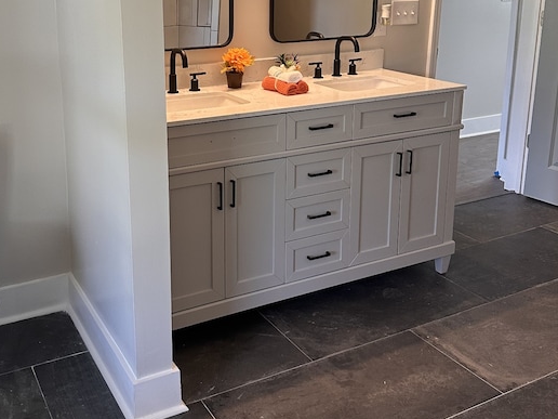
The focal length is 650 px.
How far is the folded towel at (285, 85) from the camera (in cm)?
268.0
